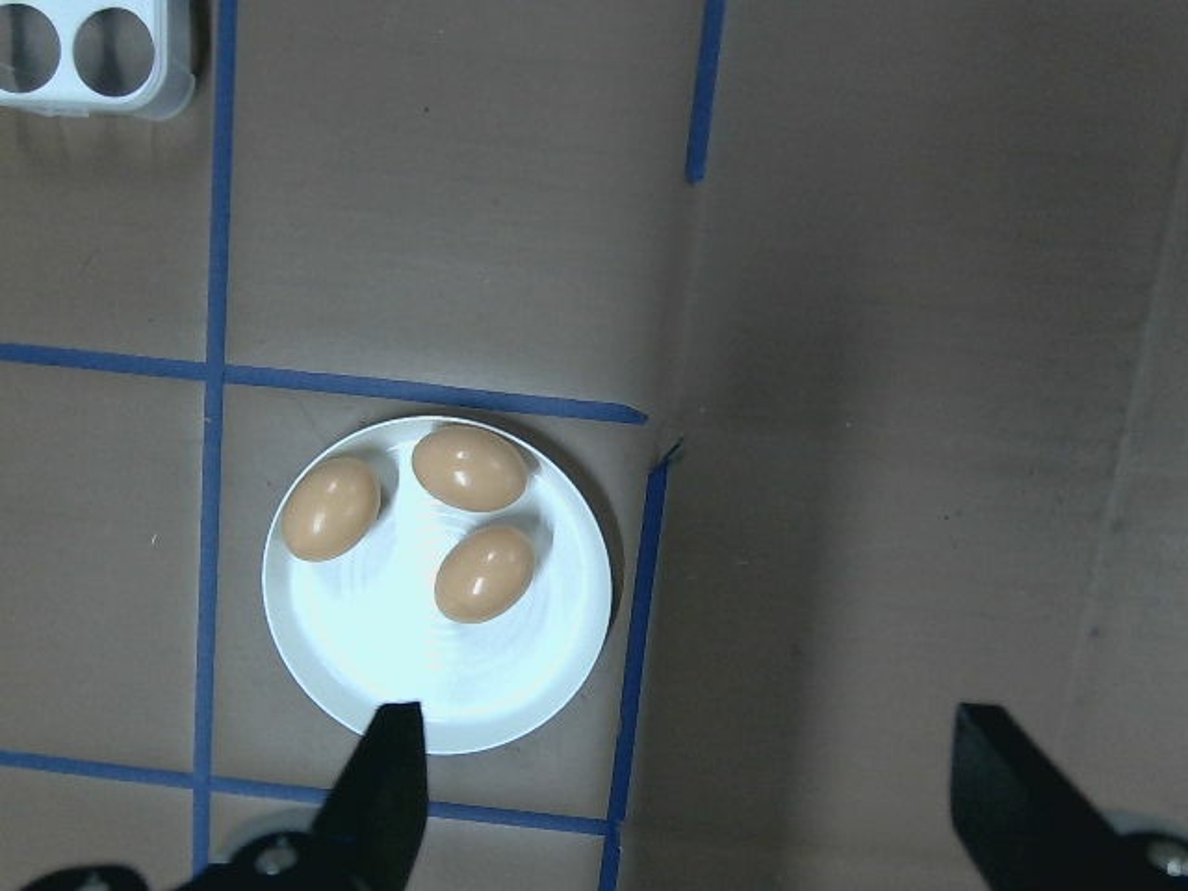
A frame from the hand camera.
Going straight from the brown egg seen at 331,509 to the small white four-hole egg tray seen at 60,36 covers 253 mm.
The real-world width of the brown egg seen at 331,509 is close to 55 mm.
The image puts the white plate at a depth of 466 mm.
